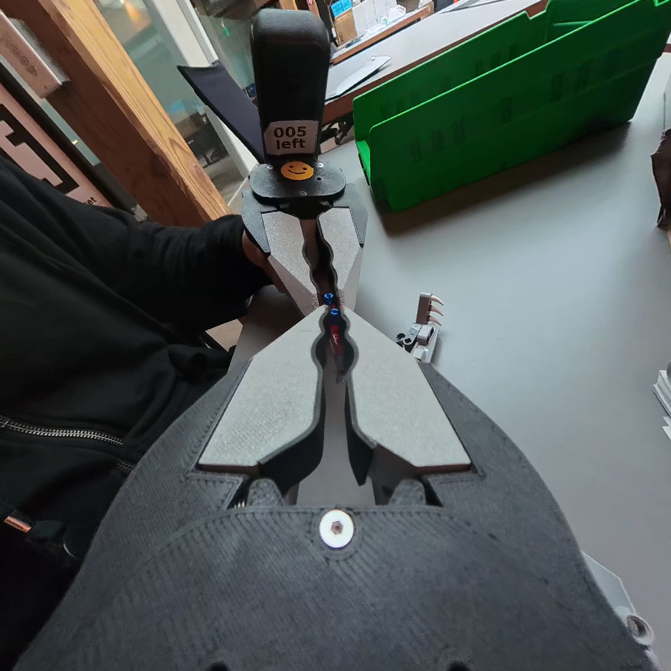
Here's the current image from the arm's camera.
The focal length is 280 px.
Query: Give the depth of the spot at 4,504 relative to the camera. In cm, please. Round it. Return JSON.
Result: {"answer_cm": 19}
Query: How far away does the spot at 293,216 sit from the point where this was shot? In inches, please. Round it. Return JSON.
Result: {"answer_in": 8}
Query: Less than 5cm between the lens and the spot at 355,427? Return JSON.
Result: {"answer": false}
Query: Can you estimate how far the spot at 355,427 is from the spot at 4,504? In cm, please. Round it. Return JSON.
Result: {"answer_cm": 28}
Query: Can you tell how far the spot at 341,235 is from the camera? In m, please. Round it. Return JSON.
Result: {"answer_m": 0.19}
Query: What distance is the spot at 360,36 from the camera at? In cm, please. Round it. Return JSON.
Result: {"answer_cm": 276}
